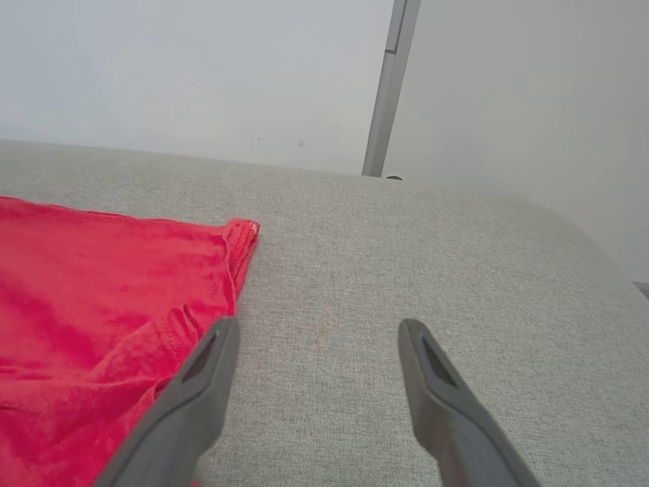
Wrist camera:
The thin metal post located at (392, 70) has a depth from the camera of 59.6 centimeters.
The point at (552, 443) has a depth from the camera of 20.4 centimeters.
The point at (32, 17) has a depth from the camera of 53.6 centimeters.
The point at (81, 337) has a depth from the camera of 20.6 centimeters.
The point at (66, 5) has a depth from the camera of 53.0 centimeters.
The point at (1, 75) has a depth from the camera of 57.8 centimeters.
